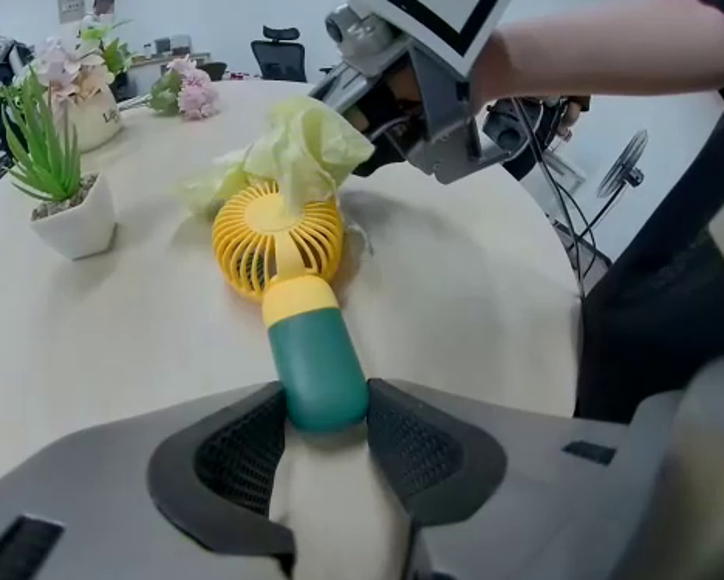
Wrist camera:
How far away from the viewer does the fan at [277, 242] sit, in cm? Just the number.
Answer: 11
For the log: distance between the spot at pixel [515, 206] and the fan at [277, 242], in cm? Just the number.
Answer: 39
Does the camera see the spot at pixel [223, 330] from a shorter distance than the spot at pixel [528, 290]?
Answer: yes
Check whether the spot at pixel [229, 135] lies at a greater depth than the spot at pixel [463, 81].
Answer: yes
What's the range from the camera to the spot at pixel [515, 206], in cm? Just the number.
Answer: 34
